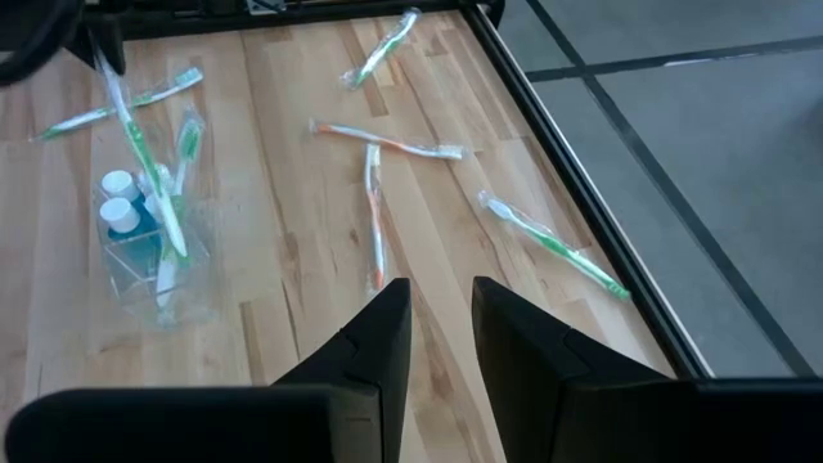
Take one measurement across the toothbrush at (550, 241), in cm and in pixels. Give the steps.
Real size ≈ 19.9 cm
Endpoints: (480, 194), (629, 294)
Apparent size = sqrt((629 - 480)^2 + (294 - 194)^2) = 179 px
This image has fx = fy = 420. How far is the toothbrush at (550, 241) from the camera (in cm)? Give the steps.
Depth = focal length * real size / apparent size = 420 * 19.9 / 179 = 46.7 cm
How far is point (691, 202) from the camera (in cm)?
167.2
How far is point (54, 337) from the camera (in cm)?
37.2
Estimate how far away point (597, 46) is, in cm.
209.1
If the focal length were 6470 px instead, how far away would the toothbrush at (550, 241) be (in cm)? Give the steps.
Depth = focal length * real size / apparent size = 6470 * 19.9 / 179 = 719.3 cm
